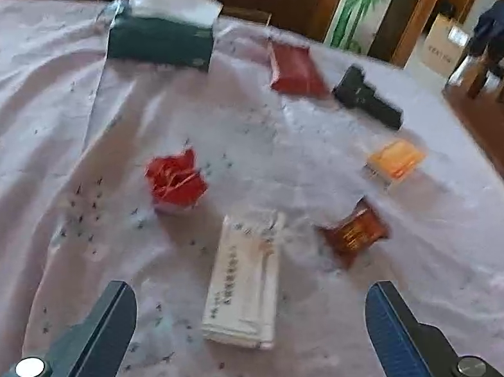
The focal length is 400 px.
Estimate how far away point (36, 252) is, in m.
0.26
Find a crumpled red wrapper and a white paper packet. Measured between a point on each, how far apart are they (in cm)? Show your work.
Crumpled red wrapper: pixel (176, 177), depth ~ 32.2 cm
White paper packet: pixel (245, 280), depth ~ 29.6 cm
Offset across the image ~ 9.7 cm
Depth offset = 32.2 - 29.6 = 2.6 cm
Straight-line distance = sqrt(offset across the image**2 + depth offset**2) = sqrt(9.7**2 + 2.6**2) = 10.0 cm
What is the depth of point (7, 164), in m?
0.32
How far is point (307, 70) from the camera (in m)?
0.59
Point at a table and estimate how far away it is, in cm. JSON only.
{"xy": [11, 142], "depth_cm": 34.3}
